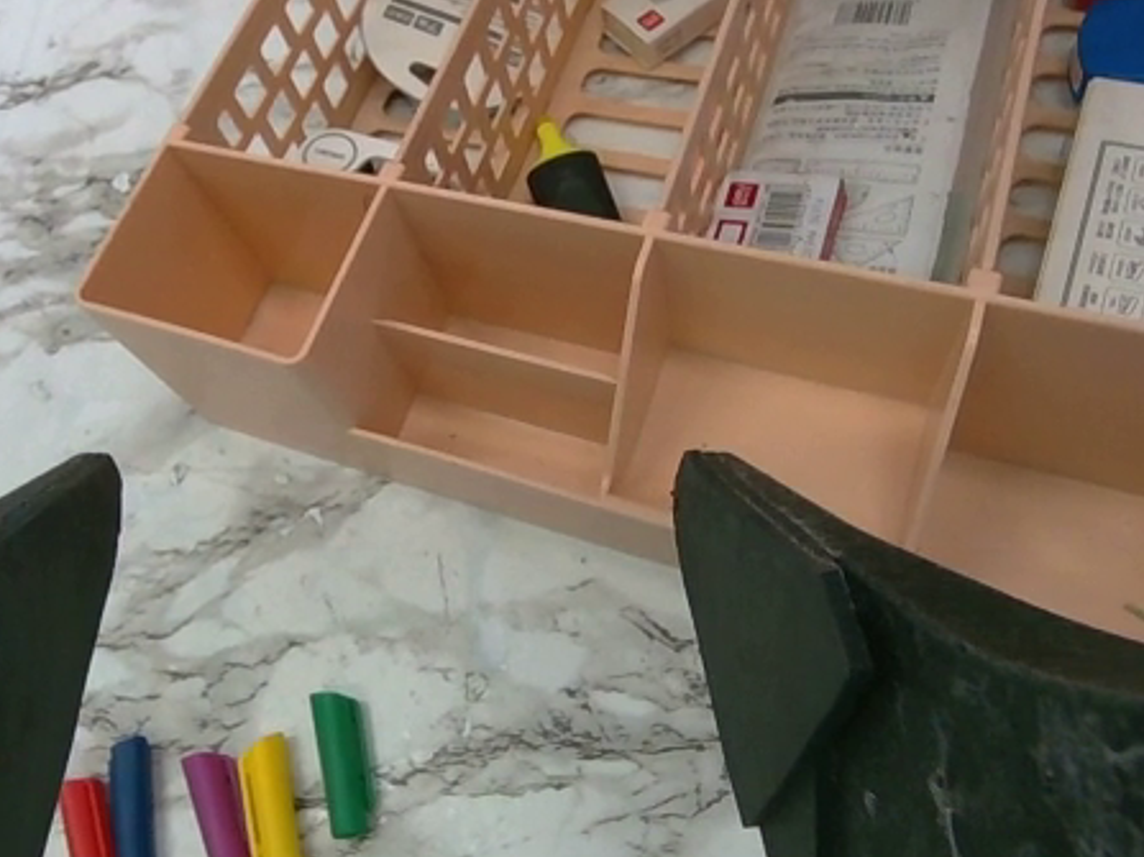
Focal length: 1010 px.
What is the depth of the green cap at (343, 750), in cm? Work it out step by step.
Physical size ≈ 4.1 cm
Edge pixels: (334, 694), (357, 838)
Size in pixels = √((357 - 334)² + (838 - 694)²) = 146 px
Depth = focal length · physical size / size in pixels = 1010 · 4.1 / 146 = 28.4 cm
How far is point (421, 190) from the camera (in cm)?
29.1
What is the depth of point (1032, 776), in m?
0.06
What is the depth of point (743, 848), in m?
0.27
